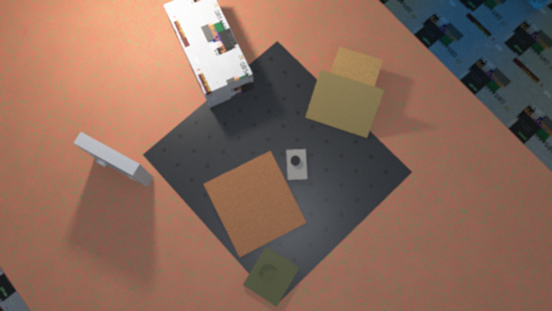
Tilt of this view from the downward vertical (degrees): 15
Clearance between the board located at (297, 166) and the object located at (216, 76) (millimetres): 156
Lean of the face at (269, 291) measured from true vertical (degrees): 90
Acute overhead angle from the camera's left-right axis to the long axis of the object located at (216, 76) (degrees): 65
